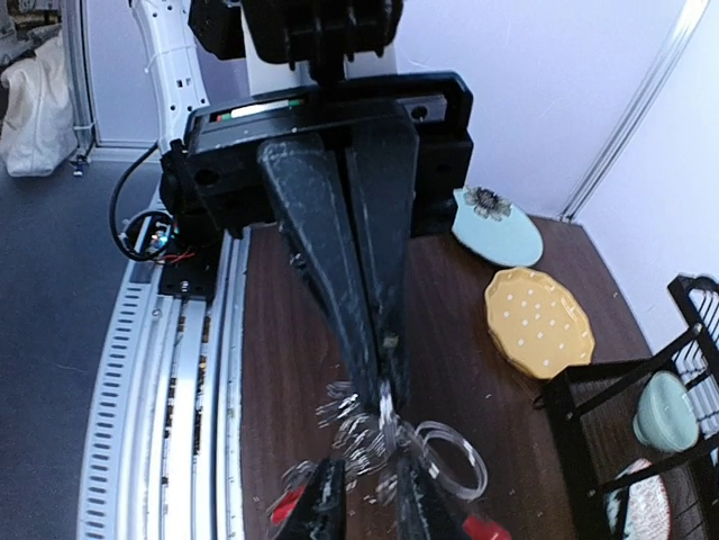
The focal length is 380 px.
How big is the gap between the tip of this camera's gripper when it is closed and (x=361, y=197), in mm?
74

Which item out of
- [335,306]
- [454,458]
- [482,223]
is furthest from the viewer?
[482,223]

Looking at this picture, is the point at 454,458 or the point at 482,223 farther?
the point at 482,223

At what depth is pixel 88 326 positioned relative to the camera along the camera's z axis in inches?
13.56

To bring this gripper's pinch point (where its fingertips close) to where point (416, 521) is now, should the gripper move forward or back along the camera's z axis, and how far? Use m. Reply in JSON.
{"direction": "back", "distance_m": 0.027}

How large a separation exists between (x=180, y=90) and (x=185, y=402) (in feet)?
1.03

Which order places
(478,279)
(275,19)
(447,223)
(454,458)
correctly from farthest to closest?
(478,279) → (454,458) → (447,223) → (275,19)

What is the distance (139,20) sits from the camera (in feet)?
1.00

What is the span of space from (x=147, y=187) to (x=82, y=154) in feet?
0.52

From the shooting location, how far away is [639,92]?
585 millimetres

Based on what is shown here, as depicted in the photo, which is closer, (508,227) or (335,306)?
(335,306)

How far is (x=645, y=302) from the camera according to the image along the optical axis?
1.979 ft

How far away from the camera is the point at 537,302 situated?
54.4 centimetres

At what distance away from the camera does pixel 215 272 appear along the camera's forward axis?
0.43 metres

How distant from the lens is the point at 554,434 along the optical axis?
387mm

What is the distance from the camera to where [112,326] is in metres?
0.36

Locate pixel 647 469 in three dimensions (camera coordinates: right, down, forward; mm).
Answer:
(263, 188, 251)

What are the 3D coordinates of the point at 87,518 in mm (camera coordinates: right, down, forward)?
(-248, 225, 226)

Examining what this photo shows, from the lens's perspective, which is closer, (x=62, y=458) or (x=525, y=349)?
(x=62, y=458)

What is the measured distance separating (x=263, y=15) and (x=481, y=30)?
58.0 cm

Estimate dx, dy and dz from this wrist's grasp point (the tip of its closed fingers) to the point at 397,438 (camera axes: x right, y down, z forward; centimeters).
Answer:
(0.7, -0.8, 0.4)

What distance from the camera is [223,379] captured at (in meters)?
0.36

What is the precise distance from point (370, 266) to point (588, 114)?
0.76m

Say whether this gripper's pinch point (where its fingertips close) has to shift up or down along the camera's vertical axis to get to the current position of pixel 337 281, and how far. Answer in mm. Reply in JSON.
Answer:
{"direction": "up", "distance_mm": 51}

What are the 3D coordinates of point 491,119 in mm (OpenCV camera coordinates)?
(231, -266, 632)

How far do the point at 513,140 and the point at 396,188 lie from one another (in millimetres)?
672

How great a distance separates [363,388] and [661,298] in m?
0.74
